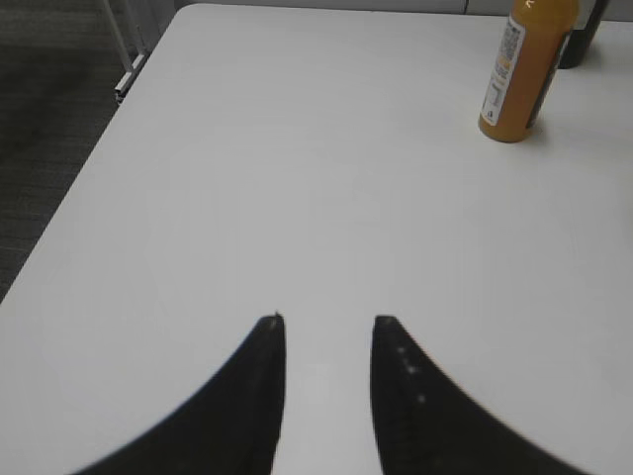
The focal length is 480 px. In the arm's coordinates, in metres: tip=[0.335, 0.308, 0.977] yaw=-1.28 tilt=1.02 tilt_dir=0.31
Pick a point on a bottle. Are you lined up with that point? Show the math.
Bottle: pixel (539, 25)
Where the gripper would land if lowered vertically: below the picture
Error right in the picture ≈ 0.174 m
Error up in the picture ≈ 0.333 m
Picture right, in the arm's axes = (cos(yaw), sin(yaw)) = (cos(-1.28), sin(-1.28)) = (0.287, -0.958)
Picture up, in the arm's axes = (-sin(yaw), cos(yaw)) = (0.958, 0.287)
Move = error right × picture right + error up × picture up = 0.174 × (0.287, -0.958) + 0.333 × (0.958, 0.287) = (0.369, -0.071) m
Goal = tip + move = (0.335, 0.308) + (0.369, -0.071) = (0.704, 0.237) m
Distance to move = √(0.369² + (-0.071)²) = 0.376 m
Lined up (within 0.02 m)? 0.376 ≥ 0.02, so no
